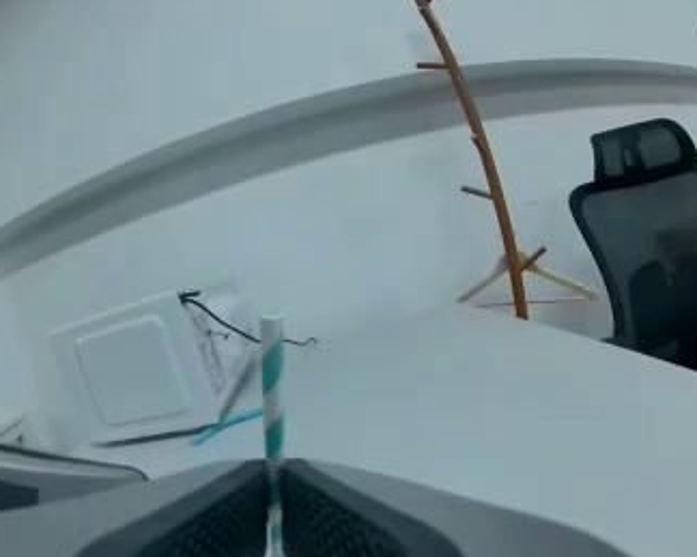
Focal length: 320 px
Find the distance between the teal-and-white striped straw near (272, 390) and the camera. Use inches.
3.5 inches.
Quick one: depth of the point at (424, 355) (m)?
0.648 meters.
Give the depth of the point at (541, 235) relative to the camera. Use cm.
118.6 centimeters.
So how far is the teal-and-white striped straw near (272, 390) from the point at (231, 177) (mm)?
1078 millimeters.
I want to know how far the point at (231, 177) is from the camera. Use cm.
102.9 centimeters.
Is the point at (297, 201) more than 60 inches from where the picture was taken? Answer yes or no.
No.
